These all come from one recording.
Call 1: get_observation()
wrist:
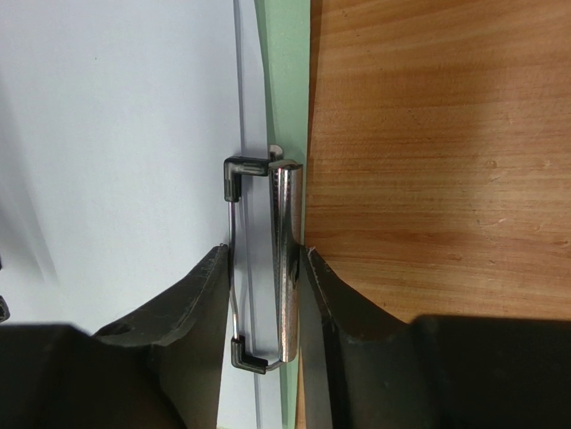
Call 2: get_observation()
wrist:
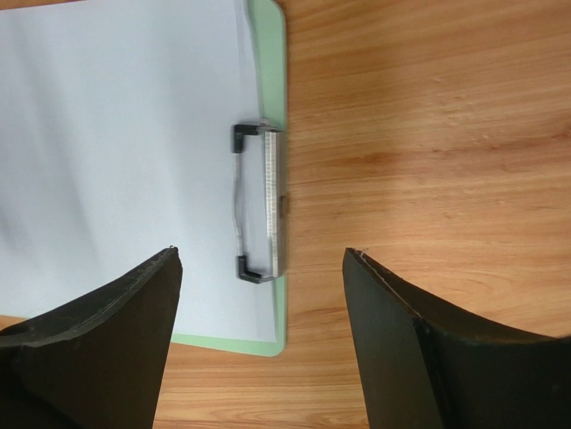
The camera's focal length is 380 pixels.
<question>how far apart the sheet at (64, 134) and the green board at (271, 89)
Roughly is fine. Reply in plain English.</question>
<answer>Approximately 137 millimetres.</answer>
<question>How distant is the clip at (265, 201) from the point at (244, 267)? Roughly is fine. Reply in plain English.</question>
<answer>Looks like 46 millimetres.</answer>
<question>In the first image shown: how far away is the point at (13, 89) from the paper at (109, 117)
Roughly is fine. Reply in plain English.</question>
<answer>That's roughly 56 millimetres.</answer>
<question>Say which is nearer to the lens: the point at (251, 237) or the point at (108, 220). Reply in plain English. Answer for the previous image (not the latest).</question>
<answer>It's the point at (251, 237).</answer>
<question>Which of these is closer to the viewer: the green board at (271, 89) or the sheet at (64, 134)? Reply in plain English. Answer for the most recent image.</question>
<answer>The green board is closer.</answer>
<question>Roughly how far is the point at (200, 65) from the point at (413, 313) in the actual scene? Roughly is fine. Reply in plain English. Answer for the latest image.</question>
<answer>Approximately 174 millimetres.</answer>
